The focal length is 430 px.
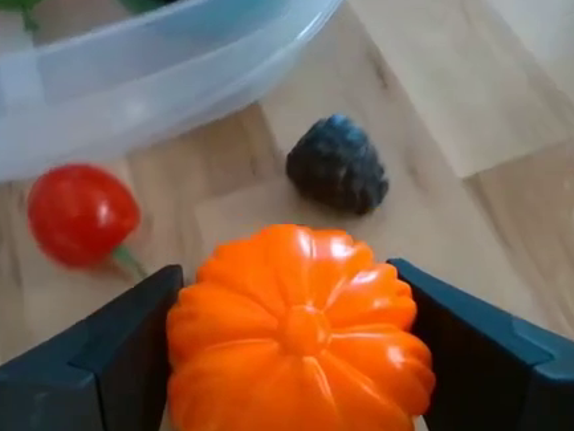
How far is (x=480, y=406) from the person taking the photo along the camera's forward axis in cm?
7.4

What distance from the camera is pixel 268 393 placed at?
7.0 centimetres

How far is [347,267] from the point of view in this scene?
0.085 metres

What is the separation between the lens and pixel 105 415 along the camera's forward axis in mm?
62

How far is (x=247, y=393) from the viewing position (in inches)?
2.77

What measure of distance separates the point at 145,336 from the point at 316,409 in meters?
0.032

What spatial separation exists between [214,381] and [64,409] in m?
0.026

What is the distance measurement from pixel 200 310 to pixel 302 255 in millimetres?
22

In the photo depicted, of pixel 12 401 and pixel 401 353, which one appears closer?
pixel 12 401

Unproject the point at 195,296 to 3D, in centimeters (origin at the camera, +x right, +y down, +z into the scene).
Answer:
(-1.7, 1.5, 8.1)

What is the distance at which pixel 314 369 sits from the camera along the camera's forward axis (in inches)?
2.82

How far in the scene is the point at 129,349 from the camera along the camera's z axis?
70 mm

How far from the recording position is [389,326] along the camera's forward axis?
0.262 feet

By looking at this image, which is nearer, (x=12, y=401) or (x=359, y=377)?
(x=12, y=401)

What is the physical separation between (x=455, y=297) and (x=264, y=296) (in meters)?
0.038

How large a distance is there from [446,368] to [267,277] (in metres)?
0.037

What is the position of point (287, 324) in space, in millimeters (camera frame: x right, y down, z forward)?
(0, 19, 75)

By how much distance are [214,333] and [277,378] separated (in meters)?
0.014

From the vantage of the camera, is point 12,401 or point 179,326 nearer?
point 12,401

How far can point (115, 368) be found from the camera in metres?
0.065

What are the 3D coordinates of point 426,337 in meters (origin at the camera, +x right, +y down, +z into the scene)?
(0.027, 0.024, 0.088)
